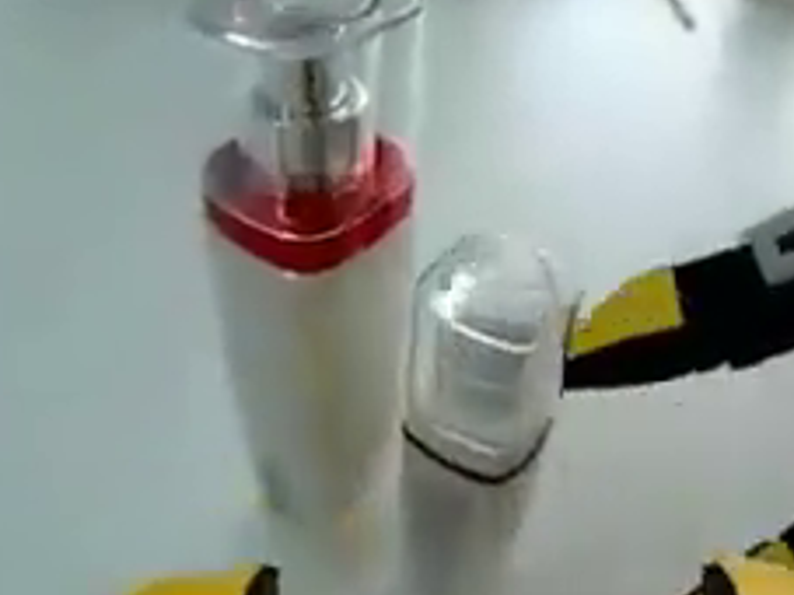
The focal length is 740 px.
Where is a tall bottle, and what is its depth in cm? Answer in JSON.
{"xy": [313, 166], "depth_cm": 13.7}
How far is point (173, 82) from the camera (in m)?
0.440
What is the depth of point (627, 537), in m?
0.230
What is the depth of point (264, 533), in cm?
21.6
